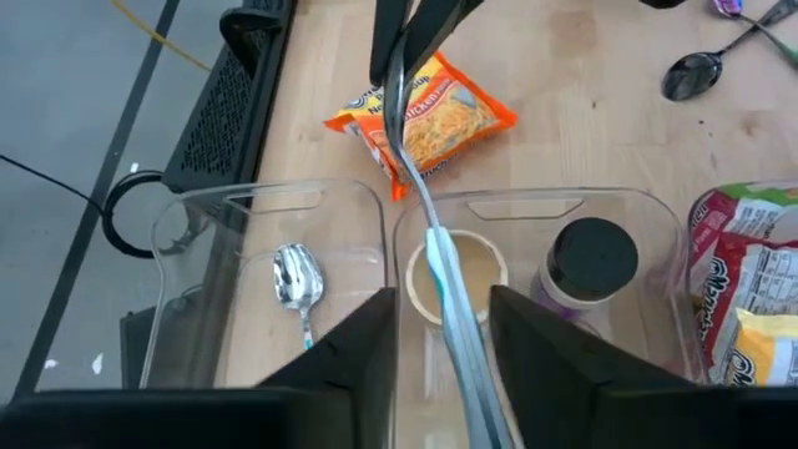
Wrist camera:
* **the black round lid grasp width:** 48 millimeters
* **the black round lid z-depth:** 219 millimeters
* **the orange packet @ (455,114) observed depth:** 360 millimeters
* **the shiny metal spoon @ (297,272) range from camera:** 340 millimeters
